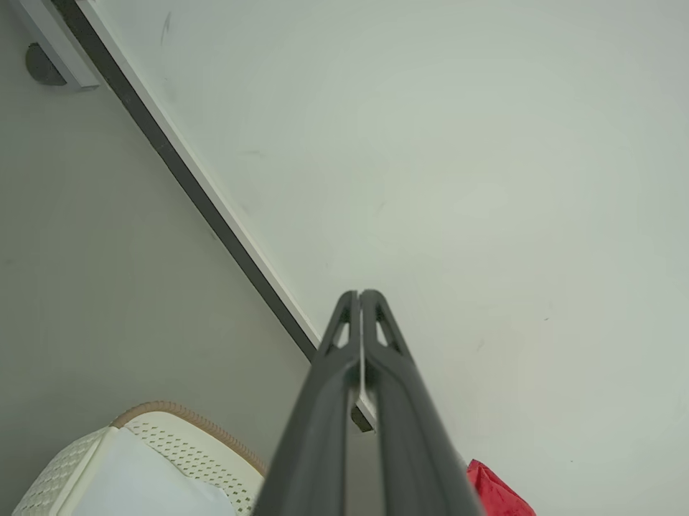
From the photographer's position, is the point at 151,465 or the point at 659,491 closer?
the point at 151,465

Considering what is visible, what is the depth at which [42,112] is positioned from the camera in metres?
0.55

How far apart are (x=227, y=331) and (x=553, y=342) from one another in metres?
0.74

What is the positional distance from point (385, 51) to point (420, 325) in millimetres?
579

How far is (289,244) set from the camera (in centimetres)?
79.7

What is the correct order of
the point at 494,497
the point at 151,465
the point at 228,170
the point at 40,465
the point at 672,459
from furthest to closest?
the point at 672,459, the point at 228,170, the point at 494,497, the point at 151,465, the point at 40,465

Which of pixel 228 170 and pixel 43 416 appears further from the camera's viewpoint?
pixel 228 170

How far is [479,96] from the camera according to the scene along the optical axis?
0.60 m

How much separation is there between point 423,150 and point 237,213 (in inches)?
16.32

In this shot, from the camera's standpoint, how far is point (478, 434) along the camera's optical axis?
987 millimetres

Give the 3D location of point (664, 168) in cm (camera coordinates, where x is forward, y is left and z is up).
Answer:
(59.5, -57.2, 16.2)

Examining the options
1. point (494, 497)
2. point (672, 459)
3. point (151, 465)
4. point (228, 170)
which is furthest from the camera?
point (672, 459)

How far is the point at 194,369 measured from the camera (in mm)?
619

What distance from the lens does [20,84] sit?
0.53 m

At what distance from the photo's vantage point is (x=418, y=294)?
801mm

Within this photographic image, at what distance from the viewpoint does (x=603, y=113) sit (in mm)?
576

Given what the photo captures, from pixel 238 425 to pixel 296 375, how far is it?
0.24m

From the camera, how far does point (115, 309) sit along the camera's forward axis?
535mm

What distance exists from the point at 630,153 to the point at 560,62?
20.7 cm

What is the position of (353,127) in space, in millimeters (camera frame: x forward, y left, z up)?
(659, -18, 243)

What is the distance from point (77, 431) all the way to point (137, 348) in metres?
0.14

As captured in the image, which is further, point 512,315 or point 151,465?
point 512,315

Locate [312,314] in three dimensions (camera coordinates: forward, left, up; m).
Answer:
(0.880, 0.078, -0.142)
